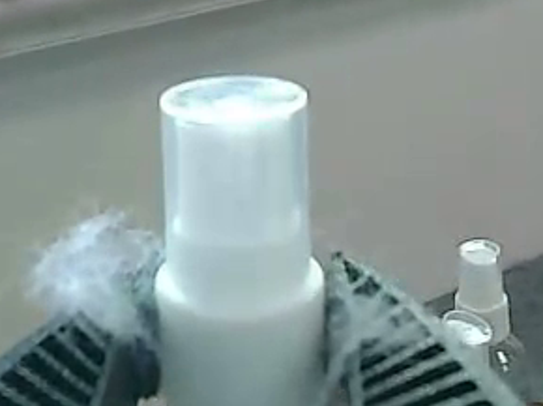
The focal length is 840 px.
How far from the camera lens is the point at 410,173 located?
54.8 centimetres

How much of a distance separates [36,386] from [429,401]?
0.047m

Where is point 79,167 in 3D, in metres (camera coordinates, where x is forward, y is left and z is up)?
(0.445, 0.103, 0.019)

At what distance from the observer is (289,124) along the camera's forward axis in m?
0.111

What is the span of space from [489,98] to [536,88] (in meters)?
0.037

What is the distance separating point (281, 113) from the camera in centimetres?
11.0

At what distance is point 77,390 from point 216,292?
0.074 ft

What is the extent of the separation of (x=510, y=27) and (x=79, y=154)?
0.925 feet

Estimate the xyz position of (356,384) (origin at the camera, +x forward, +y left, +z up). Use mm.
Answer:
(107, -10, -22)

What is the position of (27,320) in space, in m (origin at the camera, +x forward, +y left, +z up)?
(0.464, 0.136, -0.066)

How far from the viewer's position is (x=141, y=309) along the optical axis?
0.400 feet

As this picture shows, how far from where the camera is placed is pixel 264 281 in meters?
0.115

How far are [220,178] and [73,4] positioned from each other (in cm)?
29.9

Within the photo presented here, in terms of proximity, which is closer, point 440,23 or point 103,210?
point 103,210

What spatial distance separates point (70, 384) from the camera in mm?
105

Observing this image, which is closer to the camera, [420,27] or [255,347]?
[255,347]

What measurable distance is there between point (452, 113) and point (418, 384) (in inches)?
17.99

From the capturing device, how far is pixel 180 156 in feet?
0.367

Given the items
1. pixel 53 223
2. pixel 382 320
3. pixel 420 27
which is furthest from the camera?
pixel 420 27

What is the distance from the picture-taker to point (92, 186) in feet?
1.486

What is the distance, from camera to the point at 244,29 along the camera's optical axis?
1.502 feet

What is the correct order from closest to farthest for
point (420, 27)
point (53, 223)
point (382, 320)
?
point (382, 320), point (53, 223), point (420, 27)

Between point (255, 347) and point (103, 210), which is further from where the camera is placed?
point (103, 210)
